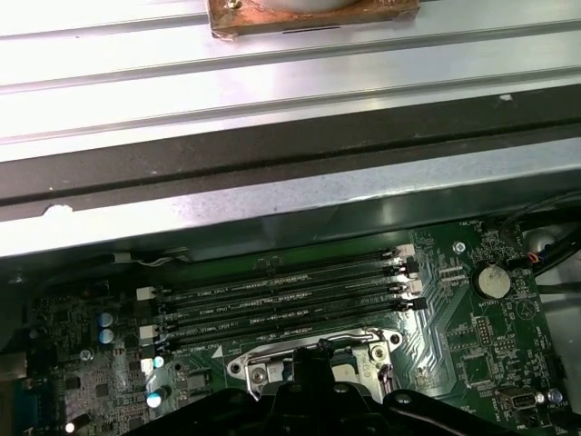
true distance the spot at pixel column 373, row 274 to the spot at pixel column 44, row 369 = 19.5 centimeters.
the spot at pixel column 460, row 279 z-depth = 22.3 centimeters.
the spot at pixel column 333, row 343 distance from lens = 20.8 centimeters.
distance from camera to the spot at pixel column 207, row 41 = 26.4 centimeters.
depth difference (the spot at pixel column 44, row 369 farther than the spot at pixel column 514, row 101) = 12.2 centimeters.
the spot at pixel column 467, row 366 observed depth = 21.3 centimeters.
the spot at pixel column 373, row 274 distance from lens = 21.7 centimeters.
